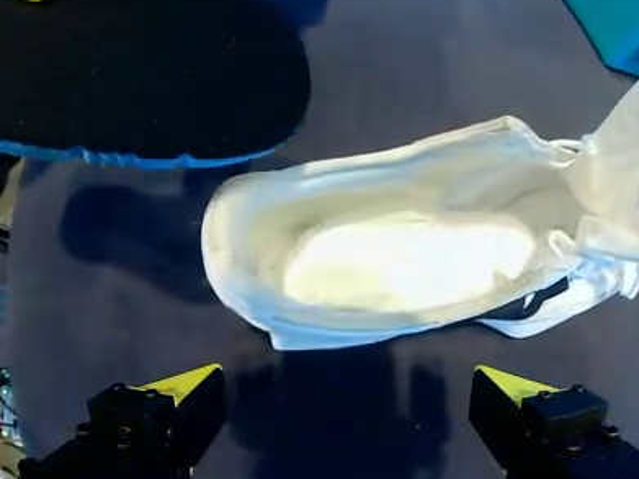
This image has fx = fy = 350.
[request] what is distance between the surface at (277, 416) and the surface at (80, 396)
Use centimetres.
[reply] Somewhere around 16.4 cm.
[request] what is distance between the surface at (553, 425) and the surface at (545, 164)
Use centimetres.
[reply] Somewhere around 10.9 cm.
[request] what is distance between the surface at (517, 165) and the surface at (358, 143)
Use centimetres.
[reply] Somewhere around 12.7 cm.
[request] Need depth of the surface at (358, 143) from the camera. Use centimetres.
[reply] The depth is 23.6 cm.
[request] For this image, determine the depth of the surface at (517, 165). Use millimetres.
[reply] I'd say 128 mm.
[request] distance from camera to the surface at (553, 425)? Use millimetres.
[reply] About 55 mm.
